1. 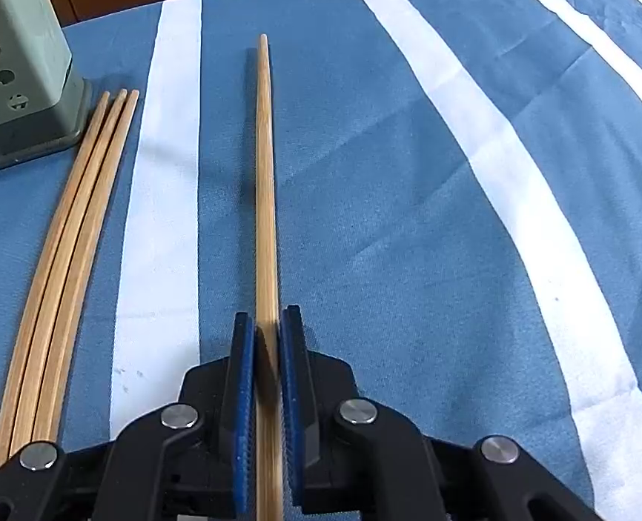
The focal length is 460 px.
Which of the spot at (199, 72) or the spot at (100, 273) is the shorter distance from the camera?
The spot at (100, 273)
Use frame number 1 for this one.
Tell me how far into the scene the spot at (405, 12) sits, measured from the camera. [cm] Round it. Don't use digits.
Twenty-four centimetres
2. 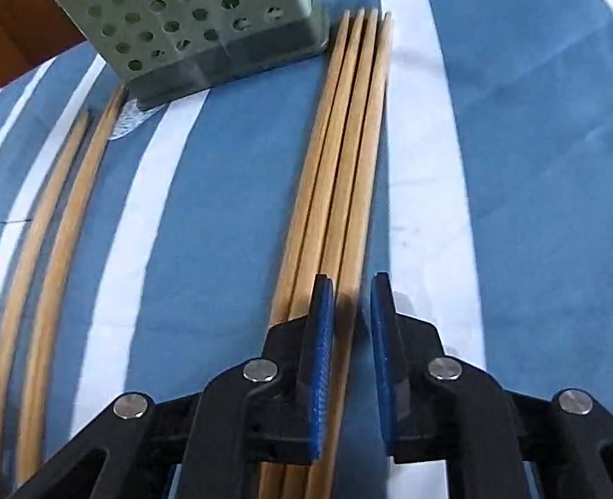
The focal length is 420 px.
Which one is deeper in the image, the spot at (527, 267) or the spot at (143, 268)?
The spot at (143, 268)
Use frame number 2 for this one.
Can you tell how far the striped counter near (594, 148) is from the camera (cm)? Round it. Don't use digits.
Thirteen centimetres
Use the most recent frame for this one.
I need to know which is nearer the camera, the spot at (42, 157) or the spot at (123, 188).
The spot at (123, 188)
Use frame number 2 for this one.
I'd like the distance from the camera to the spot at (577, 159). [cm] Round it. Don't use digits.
Thirteen centimetres
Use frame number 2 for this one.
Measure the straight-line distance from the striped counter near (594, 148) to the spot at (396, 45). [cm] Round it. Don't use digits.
Eleven centimetres
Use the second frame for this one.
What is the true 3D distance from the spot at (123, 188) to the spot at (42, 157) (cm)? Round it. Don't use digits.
Twelve centimetres
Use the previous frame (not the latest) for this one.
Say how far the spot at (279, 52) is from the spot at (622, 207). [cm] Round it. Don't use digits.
Eighteen centimetres
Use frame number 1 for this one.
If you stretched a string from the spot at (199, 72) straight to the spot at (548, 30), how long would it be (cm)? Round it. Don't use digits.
Twenty-one centimetres
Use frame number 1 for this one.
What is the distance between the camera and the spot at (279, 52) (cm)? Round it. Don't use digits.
Twenty-two centimetres
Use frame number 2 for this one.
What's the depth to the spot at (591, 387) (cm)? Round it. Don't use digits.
Ten centimetres
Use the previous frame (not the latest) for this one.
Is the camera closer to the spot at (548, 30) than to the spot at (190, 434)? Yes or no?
No
